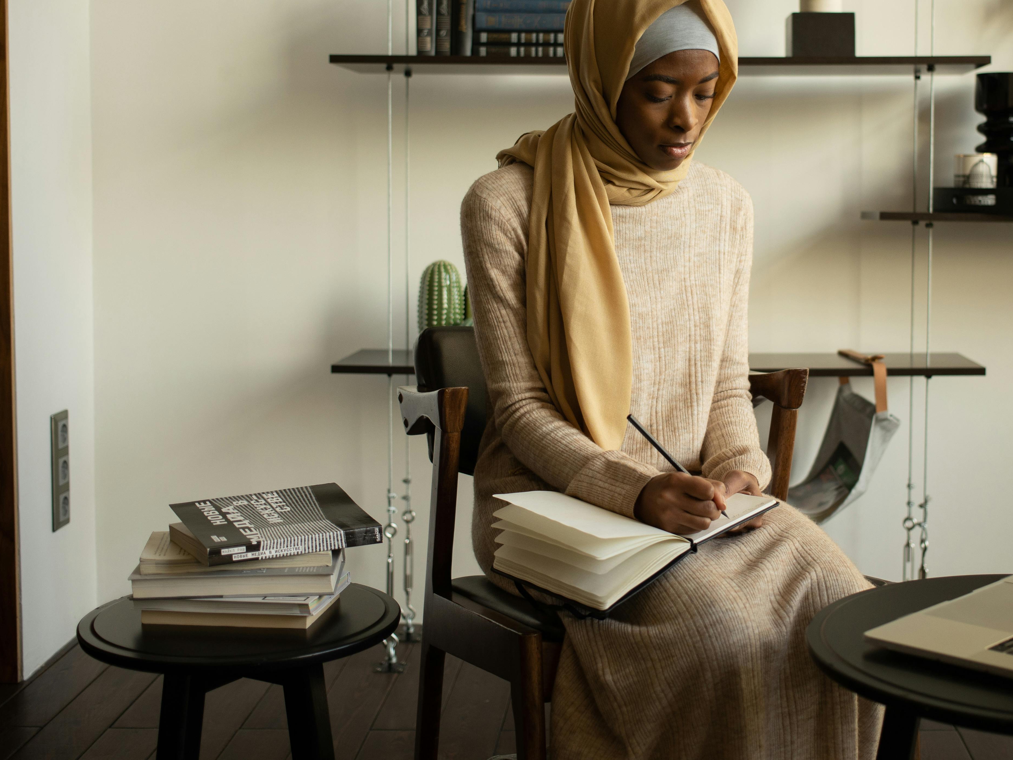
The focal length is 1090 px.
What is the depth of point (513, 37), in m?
2.41
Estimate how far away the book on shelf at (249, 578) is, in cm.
126.3
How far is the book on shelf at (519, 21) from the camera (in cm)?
240.6
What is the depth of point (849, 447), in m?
2.38
